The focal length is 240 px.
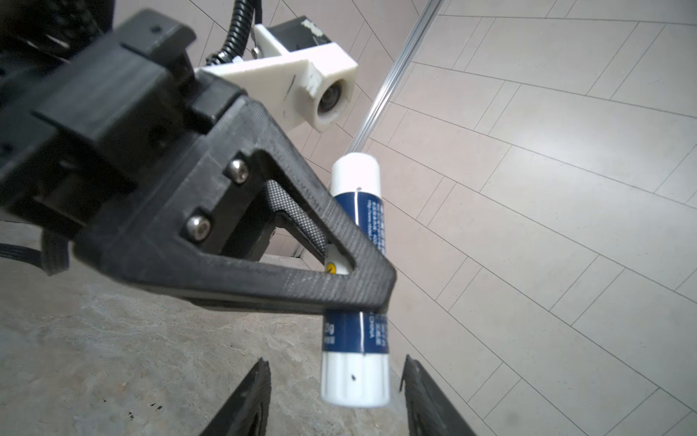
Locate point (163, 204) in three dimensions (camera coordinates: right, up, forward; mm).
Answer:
(-48, 8, 68)

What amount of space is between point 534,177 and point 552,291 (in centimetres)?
22.7

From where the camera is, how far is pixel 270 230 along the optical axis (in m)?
0.124

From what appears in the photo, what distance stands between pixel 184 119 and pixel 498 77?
773mm

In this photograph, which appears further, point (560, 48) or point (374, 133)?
point (374, 133)

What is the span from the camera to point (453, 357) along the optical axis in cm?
57.6

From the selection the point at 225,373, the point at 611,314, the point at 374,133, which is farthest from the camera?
the point at 374,133

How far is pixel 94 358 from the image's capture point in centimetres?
29.9

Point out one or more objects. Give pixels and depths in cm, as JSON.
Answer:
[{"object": "blue-and-white glue stick", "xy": [356, 340], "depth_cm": 8.2}]

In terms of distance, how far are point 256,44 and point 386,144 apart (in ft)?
2.325

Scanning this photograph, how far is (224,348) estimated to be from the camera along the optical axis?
410mm

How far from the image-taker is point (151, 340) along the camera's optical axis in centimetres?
35.5

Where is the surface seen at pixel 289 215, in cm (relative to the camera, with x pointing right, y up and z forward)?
(-2.2, 0.9, 11.8)

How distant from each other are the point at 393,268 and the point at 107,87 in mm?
93

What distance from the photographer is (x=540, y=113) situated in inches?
21.44

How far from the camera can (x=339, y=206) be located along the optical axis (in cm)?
8.8

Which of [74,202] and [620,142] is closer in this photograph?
[74,202]

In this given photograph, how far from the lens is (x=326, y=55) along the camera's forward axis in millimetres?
125
